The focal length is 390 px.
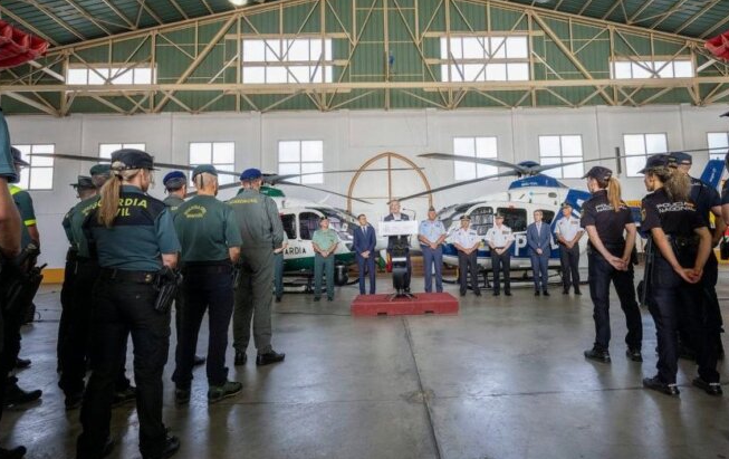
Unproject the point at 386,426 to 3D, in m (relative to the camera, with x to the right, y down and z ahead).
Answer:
(0.14, 1.14, 2.30)

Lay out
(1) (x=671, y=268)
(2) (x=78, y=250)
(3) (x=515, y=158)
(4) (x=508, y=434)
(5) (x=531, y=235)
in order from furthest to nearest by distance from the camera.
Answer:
(3) (x=515, y=158) > (5) (x=531, y=235) > (2) (x=78, y=250) > (1) (x=671, y=268) > (4) (x=508, y=434)

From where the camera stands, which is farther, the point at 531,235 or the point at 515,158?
the point at 515,158

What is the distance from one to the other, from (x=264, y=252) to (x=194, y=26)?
13.4m

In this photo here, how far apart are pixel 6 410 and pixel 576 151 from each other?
50.0ft

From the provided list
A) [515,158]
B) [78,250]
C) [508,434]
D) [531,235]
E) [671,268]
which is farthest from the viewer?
[515,158]

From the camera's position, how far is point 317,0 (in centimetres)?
1384

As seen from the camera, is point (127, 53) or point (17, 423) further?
point (127, 53)

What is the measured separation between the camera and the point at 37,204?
45.1 ft

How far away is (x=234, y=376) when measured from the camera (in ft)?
11.1

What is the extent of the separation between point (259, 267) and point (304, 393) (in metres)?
1.28

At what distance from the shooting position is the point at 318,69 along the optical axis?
1371cm

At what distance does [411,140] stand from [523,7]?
6106 millimetres

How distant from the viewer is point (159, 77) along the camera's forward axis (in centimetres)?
1391

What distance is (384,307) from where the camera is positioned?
18.4 feet

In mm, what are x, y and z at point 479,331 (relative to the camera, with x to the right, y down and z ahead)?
(1356, 1187, 4515)

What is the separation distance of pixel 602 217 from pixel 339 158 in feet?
36.3

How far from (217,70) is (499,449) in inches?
582

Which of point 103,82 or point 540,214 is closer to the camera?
point 540,214

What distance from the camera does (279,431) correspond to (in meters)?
2.32

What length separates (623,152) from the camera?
1341 cm

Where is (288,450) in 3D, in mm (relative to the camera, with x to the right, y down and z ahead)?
(-387, 1150, 2097)

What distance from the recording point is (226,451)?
84.1 inches
